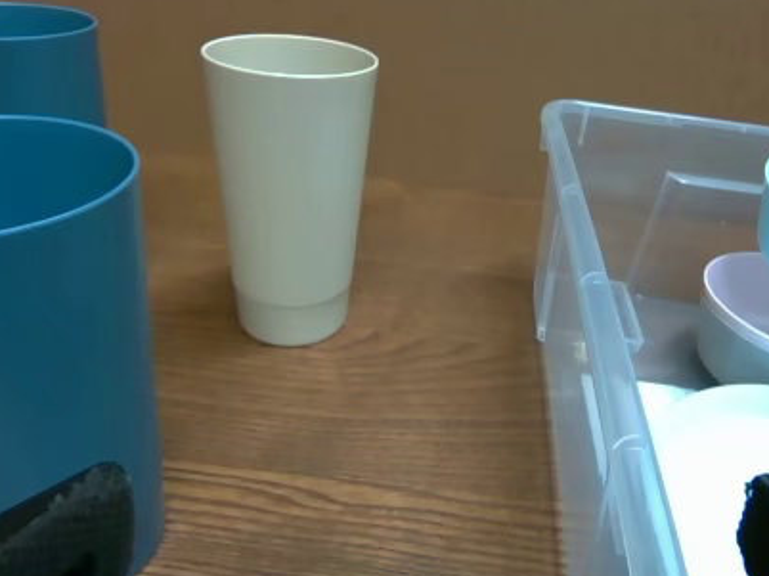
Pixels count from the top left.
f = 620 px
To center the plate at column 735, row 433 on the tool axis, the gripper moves 15.1cm right and 14.1cm down.
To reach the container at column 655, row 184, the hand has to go right.
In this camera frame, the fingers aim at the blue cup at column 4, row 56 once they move up.
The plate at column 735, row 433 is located 27.4cm from the end effector's fingertips.
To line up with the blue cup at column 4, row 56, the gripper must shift left.
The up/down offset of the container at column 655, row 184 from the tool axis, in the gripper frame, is 6.0cm down.
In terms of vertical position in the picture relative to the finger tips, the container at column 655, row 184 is further up.
